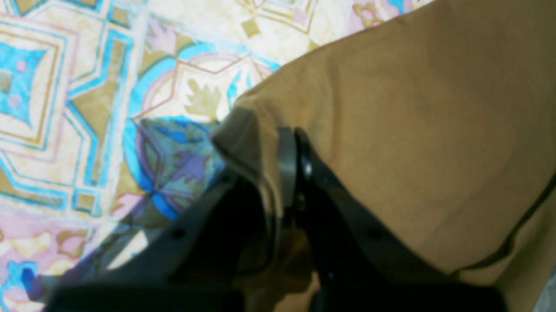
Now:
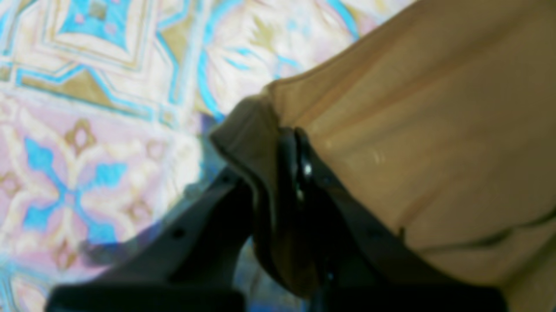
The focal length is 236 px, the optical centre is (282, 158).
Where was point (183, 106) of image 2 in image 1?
[106, 187]
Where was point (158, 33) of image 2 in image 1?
[69, 102]
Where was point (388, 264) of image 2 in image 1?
on the gripper
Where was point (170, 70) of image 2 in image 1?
[86, 145]
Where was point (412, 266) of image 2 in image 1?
on the gripper
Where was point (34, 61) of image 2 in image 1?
out of view
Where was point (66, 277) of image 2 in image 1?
out of view
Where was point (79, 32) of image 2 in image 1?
out of view
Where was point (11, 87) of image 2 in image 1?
out of view
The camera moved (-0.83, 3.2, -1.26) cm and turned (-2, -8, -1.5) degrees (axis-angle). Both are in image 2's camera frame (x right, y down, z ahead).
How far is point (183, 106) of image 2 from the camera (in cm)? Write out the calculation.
Match in image 1: (106, 187)
Lens distortion: small
Corrected for the turn = (106, 187) rotated by (2, 8, 1.5) degrees = (153, 173)
Parallax in y = 173 - 106 = 67 px
Pixels from centre = 173 - 158 = 15 px
Depth = (focal length * move down - pixels from centre * move ahead) / parallax = (236 * 3.2 - 15 * (-1.26)) / 67 = (755.2 - (-18.9)) / 67 = 774.1 / 67 = 11.6 cm
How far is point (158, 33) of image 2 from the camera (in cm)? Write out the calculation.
Match in image 1: (69, 102)
Lens distortion: small
Corrected for the turn = (69, 102) rotated by (2, 8, 1.5) degrees = (122, 95)
Parallax in y = 95 - 33 = 62 px
Pixels from centre = 95 - 158 = -63 px
Depth = (focal length * move down - pixels from centre * move ahead) / parallax = (236 * 3.2 - (-63) * (-1.26)) / 62 = (755.2 - 79.38) / 62 = 675.82 / 62 = 10.9 cm
